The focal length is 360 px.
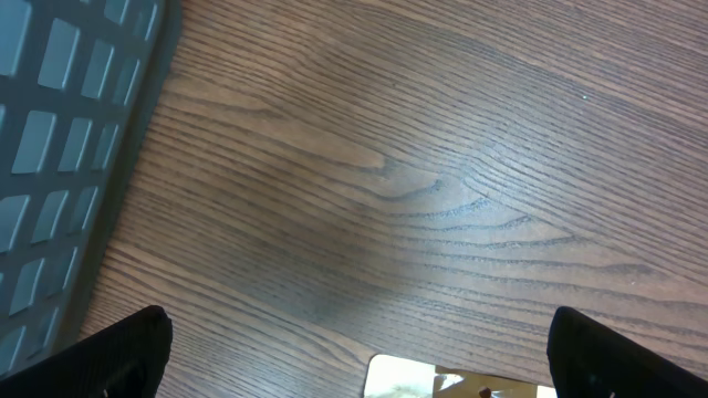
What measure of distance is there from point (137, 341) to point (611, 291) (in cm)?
26.8

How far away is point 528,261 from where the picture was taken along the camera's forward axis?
236mm

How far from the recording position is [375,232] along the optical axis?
23.9 centimetres

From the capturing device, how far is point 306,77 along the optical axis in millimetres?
235

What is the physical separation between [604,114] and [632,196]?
56 millimetres

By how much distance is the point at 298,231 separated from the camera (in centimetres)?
24.2

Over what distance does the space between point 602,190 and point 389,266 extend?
14.6cm

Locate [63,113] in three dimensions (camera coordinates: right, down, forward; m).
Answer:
(-0.127, -0.038, 0.154)

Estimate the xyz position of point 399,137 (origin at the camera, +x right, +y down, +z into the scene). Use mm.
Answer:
(29, -41, 235)

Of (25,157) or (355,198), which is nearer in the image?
(25,157)

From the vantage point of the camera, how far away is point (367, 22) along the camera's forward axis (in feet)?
0.759

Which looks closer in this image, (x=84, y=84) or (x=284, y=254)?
(x=84, y=84)

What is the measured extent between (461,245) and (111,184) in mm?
222

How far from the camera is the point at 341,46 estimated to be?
0.233 metres

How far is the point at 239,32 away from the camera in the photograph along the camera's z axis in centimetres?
23.5

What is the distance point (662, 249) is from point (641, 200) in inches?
1.38

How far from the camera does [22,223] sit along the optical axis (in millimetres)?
156

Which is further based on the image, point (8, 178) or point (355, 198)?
point (355, 198)

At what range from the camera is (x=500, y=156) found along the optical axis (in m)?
0.232

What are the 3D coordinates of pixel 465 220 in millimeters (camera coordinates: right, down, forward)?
(72, 14, 236)

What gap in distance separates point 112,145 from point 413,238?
18.6cm
